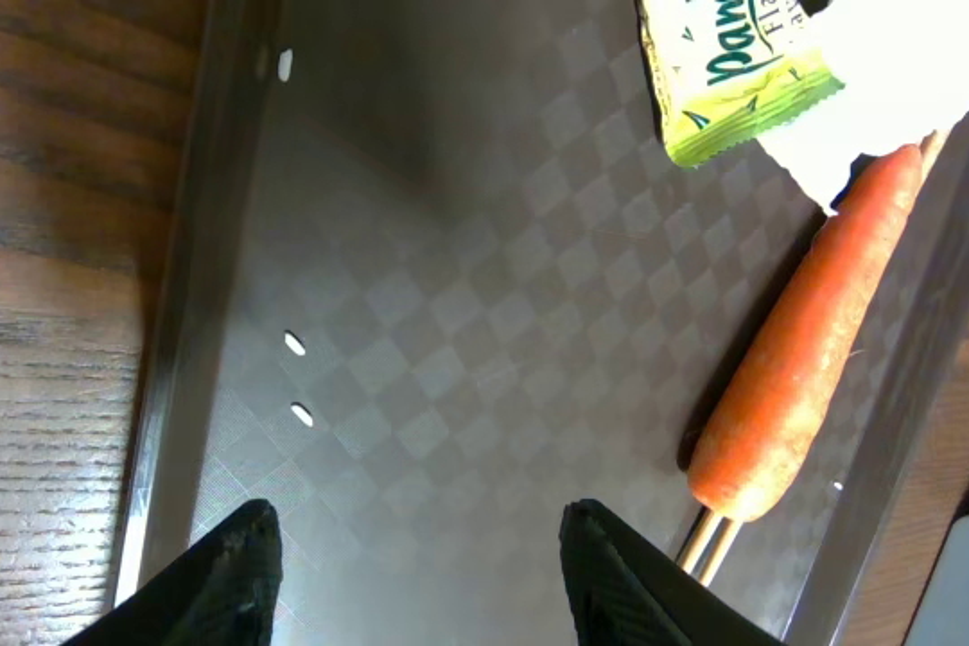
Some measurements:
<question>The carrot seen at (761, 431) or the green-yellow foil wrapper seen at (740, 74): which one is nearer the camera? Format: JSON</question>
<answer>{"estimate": "green-yellow foil wrapper"}</answer>
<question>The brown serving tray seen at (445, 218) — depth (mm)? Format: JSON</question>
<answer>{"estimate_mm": 144}</answer>
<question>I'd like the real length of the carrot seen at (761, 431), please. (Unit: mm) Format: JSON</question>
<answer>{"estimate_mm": 135}</answer>
